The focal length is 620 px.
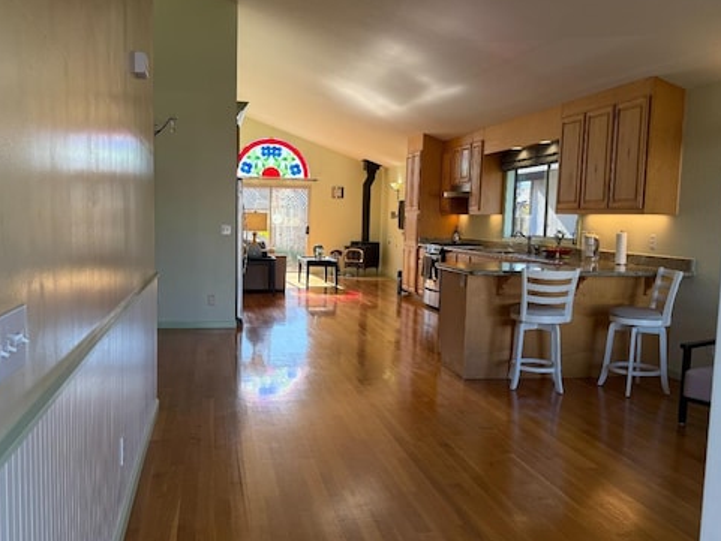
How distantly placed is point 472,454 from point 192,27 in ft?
18.5

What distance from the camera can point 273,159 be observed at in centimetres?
1363

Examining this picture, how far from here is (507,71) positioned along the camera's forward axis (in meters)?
5.79

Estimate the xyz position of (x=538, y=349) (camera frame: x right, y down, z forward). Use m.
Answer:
(1.48, 0.67, 5.25)

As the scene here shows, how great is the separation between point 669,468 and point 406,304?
19.7 feet

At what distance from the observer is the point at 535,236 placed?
7.74 meters

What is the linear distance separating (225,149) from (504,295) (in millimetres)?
3718

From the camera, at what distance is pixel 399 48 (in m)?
6.02

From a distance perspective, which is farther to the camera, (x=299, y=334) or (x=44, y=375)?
(x=299, y=334)

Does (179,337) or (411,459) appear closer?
(411,459)

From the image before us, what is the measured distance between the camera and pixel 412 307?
902 centimetres

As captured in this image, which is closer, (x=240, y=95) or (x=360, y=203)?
(x=240, y=95)

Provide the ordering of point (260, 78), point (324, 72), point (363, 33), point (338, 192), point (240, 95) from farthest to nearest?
1. point (338, 192)
2. point (240, 95)
3. point (260, 78)
4. point (324, 72)
5. point (363, 33)

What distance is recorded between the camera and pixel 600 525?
108 inches

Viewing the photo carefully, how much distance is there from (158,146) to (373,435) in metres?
4.63

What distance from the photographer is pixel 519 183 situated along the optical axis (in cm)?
822

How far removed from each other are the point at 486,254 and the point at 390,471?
4903mm

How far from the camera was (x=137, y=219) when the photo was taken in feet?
9.94

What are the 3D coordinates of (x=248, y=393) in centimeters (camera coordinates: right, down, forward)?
(-84, 91, 452)

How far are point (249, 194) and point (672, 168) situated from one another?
32.1 feet

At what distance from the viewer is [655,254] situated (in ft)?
18.1

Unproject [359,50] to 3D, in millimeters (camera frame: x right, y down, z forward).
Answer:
(-23, -2290, 6455)

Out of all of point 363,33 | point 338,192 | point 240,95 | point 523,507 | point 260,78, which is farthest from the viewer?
point 338,192
